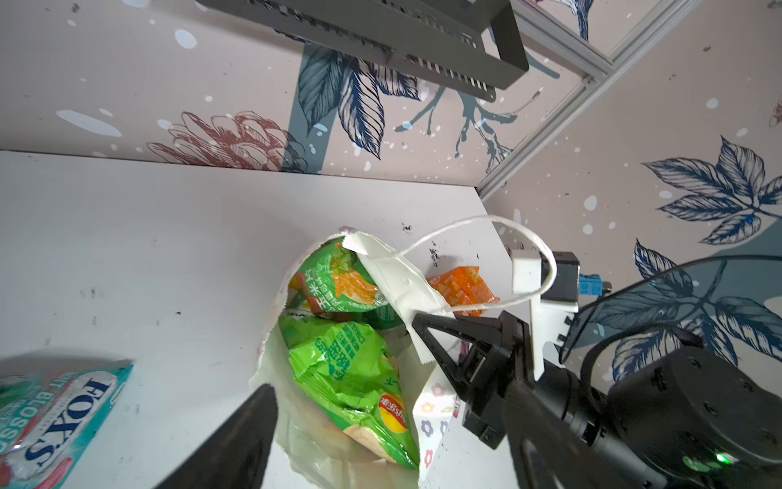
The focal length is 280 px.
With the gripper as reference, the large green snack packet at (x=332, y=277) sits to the left.
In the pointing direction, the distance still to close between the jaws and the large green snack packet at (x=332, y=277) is 8.4 inches.
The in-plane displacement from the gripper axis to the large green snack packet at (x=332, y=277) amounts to 2.5 inches to the left and 3.9 inches down.
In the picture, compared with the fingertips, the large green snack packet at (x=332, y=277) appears higher.
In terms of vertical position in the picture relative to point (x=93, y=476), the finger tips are further up.
